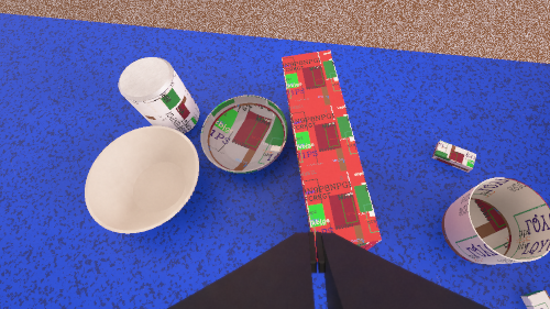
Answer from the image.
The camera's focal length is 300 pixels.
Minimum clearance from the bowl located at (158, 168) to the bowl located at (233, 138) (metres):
0.012
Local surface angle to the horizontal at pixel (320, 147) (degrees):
0
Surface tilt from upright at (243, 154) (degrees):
90
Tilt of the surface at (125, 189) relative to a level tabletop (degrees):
49
